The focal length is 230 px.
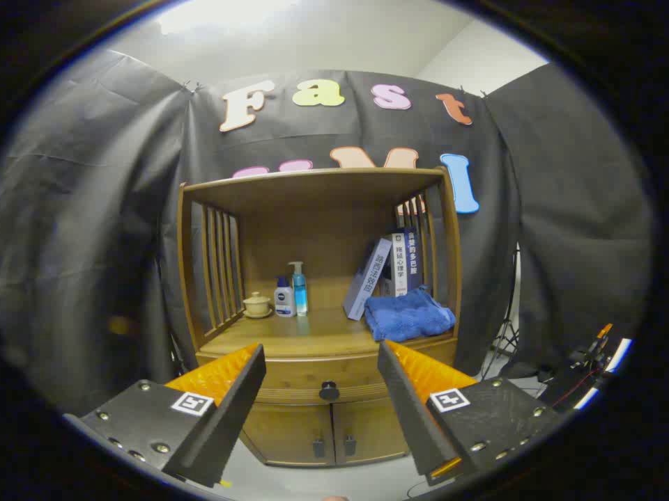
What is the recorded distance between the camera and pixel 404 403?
79mm

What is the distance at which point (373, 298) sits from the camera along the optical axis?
62.4 cm

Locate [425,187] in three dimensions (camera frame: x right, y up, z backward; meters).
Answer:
(0.250, 0.200, -0.573)

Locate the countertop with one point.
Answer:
[290,337]

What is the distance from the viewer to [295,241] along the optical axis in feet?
2.800

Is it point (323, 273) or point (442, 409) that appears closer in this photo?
point (442, 409)

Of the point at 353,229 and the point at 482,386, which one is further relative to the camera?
the point at 353,229

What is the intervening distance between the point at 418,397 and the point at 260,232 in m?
0.848

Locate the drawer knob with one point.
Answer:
(329,390)

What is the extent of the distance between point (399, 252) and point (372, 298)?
0.167 m

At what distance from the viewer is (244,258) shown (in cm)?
83.9

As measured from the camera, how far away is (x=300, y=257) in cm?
85.5

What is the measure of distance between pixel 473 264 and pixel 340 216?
2.187 feet

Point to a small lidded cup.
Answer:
(256,304)

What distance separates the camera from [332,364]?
42.0 centimetres

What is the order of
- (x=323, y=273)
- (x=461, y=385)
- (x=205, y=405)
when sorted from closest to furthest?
(x=205, y=405) < (x=461, y=385) < (x=323, y=273)

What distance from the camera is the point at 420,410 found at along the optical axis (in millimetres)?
63

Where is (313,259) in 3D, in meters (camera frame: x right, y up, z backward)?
(-0.077, -0.037, -0.858)

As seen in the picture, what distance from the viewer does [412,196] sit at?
0.682m

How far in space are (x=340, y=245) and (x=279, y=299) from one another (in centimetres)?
32.4
